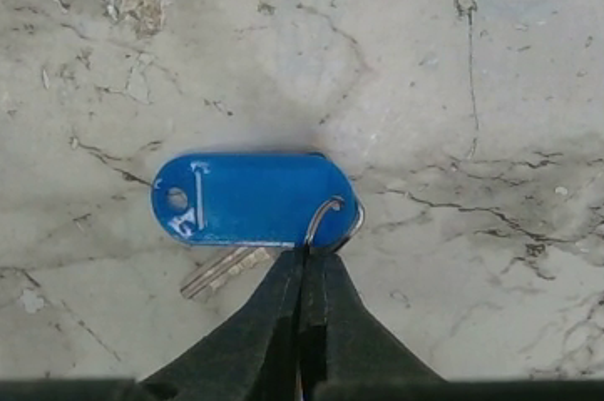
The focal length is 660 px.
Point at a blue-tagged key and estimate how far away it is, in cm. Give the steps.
Position in the image: (253, 197)
Edges: (167, 232), (343, 173)
Span in pixels = √((343 − 167)² + (232 − 173)²) = 186 px
Actual span ≈ 4.5 cm
Distance = focal length × actual span ÷ span in pixels = 660 × 4.5 ÷ 186 = 16.0 cm
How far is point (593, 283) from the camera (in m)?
0.187
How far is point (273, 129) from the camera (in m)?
0.157
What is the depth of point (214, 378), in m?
0.078
